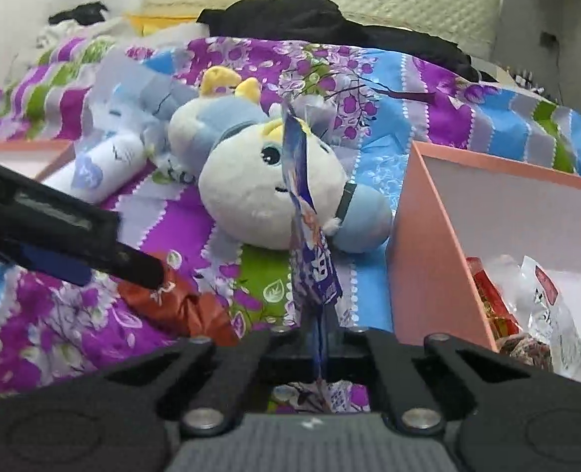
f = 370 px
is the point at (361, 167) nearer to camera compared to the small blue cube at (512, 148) Not visible
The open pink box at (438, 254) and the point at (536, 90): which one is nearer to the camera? The open pink box at (438, 254)
